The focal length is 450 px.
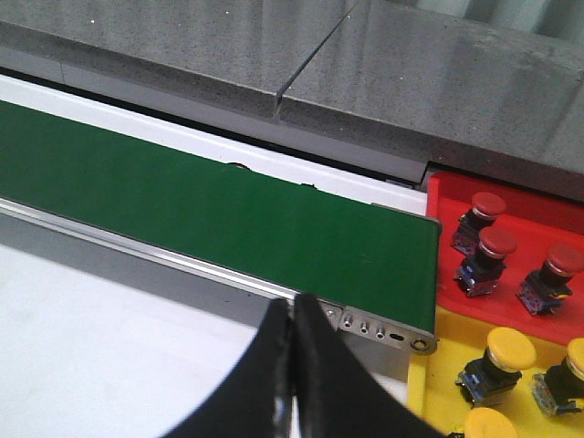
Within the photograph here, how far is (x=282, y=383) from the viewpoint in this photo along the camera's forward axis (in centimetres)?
7.6

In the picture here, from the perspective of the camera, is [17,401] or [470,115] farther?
[470,115]

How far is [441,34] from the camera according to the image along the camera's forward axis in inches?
36.92

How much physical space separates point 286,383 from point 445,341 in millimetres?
418

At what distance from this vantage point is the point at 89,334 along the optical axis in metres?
0.414

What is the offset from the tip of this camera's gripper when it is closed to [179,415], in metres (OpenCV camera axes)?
(-0.092, 0.136, 0.251)

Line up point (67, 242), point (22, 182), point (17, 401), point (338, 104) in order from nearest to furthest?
point (17, 401) → point (22, 182) → point (67, 242) → point (338, 104)

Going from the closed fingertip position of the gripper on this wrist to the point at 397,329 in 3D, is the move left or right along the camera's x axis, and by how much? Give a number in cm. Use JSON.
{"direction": "right", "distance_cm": 8.7}

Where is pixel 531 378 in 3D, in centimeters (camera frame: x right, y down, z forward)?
(23.0, 16.1, 43.0)

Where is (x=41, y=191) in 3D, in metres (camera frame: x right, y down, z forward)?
(-0.246, -0.017, 0.450)

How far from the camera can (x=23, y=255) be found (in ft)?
1.556

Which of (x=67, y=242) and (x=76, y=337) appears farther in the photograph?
(x=67, y=242)

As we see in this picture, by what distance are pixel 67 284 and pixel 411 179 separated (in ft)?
1.525

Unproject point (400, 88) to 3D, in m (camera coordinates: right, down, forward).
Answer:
(0.171, -0.186, 0.695)

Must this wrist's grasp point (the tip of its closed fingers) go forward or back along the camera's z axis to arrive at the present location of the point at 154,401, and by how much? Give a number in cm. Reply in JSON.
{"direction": "forward", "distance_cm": 25.7}

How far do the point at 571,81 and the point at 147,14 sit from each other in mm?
767

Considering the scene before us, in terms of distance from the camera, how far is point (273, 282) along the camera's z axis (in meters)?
0.395

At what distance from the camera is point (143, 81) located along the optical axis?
0.681 m

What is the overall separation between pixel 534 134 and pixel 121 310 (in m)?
0.571

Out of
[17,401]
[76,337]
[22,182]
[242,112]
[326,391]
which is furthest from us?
[242,112]

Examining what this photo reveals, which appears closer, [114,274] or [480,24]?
[114,274]

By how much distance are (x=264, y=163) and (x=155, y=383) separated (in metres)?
0.355

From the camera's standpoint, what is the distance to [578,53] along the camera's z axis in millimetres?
964

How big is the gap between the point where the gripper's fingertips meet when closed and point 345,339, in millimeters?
343

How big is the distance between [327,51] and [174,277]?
19.30 inches

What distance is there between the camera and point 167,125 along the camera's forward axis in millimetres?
705

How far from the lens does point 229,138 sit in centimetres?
70.8
